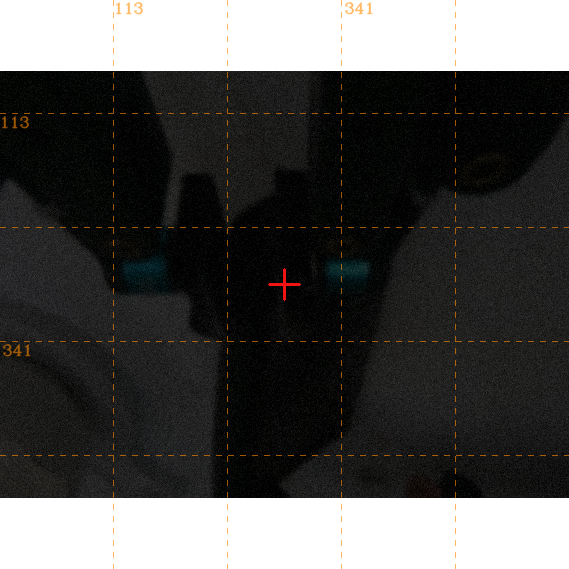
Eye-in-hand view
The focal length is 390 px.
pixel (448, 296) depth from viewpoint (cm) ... 19.1
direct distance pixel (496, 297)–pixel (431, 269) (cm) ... 3.7
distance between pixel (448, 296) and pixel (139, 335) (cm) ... 18.2
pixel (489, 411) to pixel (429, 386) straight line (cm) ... 4.3
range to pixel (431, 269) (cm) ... 18.4
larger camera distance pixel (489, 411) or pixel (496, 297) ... pixel (489, 411)
